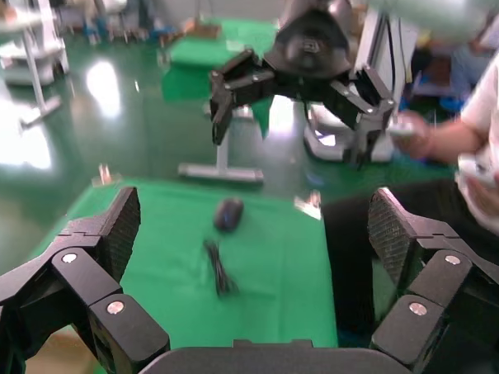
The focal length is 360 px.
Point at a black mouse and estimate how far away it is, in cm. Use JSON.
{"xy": [230, 209], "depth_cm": 75.5}
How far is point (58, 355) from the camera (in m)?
0.520
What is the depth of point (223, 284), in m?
0.639
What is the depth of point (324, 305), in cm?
62.1
